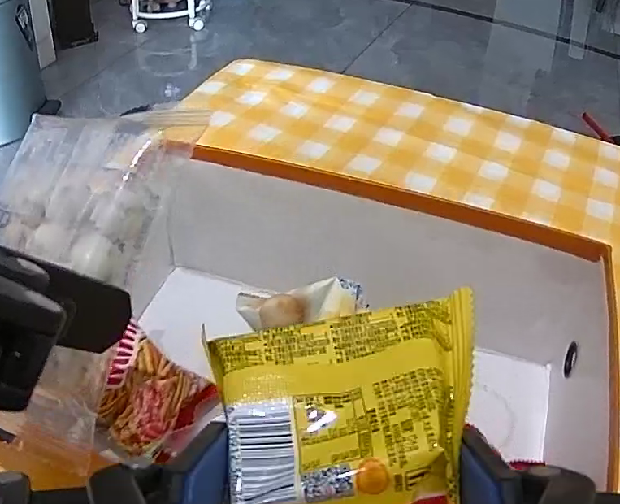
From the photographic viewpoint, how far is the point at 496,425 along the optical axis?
1.188 ft

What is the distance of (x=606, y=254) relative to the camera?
31.9 cm

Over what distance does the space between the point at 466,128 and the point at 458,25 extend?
5.264 ft

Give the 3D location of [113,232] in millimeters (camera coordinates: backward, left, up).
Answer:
(-165, 55, 6)

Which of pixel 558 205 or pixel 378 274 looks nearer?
pixel 378 274

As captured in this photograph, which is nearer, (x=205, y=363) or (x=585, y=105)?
(x=205, y=363)

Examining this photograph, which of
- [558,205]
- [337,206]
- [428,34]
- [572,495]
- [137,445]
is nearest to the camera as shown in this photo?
[572,495]

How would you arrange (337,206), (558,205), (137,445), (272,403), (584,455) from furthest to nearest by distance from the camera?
(558,205), (337,206), (137,445), (584,455), (272,403)

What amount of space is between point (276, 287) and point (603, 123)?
1.48 metres

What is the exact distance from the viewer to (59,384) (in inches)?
6.12

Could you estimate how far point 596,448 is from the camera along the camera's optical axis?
0.823 ft

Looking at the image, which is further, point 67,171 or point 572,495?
point 67,171

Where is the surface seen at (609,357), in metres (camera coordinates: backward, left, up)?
(-0.272, -0.148, -0.050)

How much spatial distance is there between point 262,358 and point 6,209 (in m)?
0.10

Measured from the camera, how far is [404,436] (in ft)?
0.43

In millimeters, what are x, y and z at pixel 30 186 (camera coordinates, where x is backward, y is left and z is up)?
(-176, 87, 21)

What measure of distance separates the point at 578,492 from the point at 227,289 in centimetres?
37.2

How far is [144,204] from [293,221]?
8.67 inches

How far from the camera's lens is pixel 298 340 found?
0.15 meters

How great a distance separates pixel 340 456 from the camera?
0.422 ft

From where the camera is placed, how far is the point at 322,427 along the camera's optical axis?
13.4 centimetres

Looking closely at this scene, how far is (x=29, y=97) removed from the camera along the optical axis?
1.35 meters

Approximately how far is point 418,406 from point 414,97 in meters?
0.59
